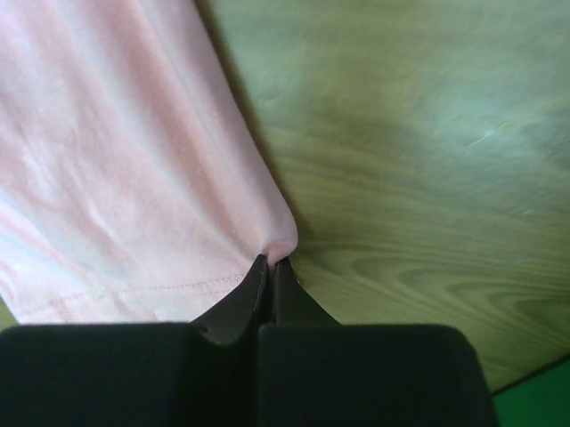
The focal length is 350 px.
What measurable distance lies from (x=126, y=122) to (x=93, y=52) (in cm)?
2.3

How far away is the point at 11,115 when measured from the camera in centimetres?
13.1

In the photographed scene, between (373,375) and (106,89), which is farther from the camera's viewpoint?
(106,89)

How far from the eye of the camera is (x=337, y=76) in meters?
0.101

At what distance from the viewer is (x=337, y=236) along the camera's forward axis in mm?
137

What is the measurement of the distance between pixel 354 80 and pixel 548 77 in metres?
0.050

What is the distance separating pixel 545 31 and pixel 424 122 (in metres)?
0.034

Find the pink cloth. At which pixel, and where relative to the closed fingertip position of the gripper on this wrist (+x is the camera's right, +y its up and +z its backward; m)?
(116, 178), offset (-0.063, 0.035, 0.009)

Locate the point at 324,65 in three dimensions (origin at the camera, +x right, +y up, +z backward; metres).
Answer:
(0.011, 0.043, -0.100)

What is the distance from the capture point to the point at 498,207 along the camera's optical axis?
0.378 ft

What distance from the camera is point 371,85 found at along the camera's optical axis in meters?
0.101

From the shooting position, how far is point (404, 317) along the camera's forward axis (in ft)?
0.515

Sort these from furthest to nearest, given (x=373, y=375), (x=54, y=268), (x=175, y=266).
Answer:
(x=54, y=268) > (x=175, y=266) > (x=373, y=375)

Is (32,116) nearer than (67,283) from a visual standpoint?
Yes

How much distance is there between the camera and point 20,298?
209 mm

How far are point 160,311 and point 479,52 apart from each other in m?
0.176

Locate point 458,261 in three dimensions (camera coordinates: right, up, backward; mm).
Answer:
(65, -18, -132)

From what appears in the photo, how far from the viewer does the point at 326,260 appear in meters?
0.146
